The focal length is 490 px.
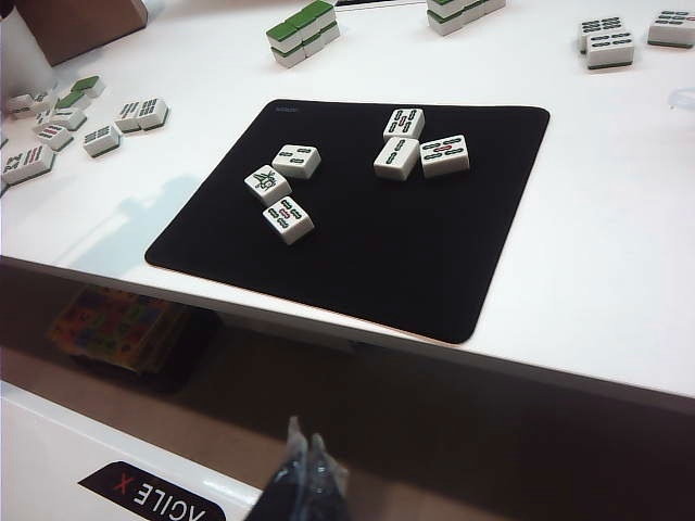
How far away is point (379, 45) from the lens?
69.8 centimetres

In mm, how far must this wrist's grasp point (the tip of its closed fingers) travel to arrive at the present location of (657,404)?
318

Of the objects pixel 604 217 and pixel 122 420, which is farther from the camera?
pixel 122 420

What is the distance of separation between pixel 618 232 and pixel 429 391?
82.7 centimetres

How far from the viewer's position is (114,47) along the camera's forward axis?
97.6cm

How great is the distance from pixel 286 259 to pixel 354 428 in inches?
30.64

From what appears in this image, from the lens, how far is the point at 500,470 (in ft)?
3.321

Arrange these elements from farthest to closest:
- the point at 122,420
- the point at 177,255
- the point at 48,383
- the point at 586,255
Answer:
the point at 48,383 → the point at 122,420 → the point at 177,255 → the point at 586,255

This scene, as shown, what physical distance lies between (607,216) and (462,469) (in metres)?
0.780

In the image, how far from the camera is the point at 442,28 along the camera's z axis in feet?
2.163

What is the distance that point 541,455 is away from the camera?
100.9 cm

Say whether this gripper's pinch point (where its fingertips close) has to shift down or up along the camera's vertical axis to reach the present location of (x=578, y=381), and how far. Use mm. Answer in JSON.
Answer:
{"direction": "down", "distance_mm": 48}

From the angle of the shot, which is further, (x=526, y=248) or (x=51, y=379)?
(x=51, y=379)

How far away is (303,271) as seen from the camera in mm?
463

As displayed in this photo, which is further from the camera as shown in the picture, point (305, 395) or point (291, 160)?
point (305, 395)

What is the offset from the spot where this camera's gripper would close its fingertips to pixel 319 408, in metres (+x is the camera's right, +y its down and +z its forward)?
(-0.074, 0.327, 1.108)

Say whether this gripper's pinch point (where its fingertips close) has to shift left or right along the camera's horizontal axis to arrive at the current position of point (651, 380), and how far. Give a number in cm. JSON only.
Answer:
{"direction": "right", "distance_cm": 20.3}

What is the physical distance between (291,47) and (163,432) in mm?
1017

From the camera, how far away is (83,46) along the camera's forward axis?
3.266 ft

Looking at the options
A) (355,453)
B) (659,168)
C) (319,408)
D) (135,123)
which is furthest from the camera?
(319,408)

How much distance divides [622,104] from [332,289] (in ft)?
1.119

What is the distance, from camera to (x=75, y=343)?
131.0cm

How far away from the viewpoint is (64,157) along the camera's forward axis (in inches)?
29.08

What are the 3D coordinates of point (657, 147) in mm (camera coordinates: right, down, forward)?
(273, -101, 445)

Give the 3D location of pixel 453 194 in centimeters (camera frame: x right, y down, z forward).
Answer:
(9.5, -6.2, 47.2)

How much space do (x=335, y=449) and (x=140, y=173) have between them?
0.762 m

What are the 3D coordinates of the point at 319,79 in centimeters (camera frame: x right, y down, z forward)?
(-4.7, -24.8, 68.4)
